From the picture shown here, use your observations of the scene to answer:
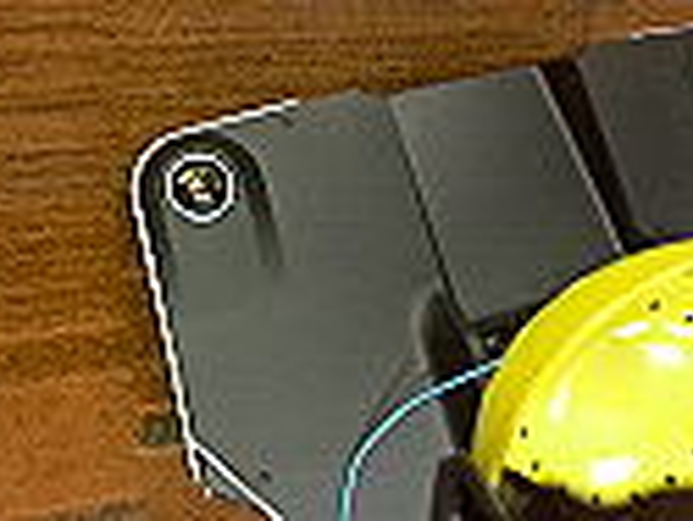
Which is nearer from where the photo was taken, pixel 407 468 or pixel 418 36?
pixel 407 468

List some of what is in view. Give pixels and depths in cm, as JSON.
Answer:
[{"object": "wooden floor", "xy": [30, 207], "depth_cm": 68.1}]

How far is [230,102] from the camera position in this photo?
729 millimetres

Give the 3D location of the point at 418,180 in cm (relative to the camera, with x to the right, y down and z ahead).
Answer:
(7.0, -7.8, 48.5)

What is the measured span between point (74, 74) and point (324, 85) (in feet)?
1.064

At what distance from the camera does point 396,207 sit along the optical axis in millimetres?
434

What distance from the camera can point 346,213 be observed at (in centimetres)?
43.3

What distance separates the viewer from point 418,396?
0.385 meters

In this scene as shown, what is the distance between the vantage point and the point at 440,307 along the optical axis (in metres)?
0.413

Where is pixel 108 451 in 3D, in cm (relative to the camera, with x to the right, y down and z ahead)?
(-30.4, 24.6, 66.9)

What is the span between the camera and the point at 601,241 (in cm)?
47.4

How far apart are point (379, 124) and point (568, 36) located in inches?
16.86

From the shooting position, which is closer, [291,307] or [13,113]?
[291,307]

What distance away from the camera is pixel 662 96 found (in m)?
0.473

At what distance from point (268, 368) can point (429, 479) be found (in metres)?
0.152

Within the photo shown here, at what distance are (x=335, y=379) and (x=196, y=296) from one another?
5.13 inches

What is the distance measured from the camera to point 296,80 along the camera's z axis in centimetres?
72.4
